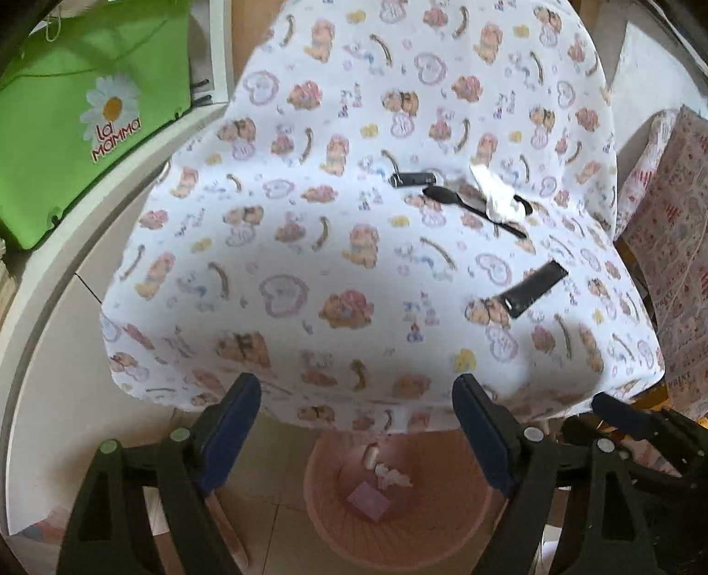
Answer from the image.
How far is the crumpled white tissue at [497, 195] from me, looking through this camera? Close to 24.4cm.
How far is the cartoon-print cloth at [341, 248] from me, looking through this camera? Close to 21.1cm.
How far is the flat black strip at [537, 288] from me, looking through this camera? Close to 20.1cm.
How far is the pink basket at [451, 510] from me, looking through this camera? Close to 31.6cm.
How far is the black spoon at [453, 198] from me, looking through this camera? Close to 26.8cm.
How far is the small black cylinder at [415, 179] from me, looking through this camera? Close to 27.3cm.
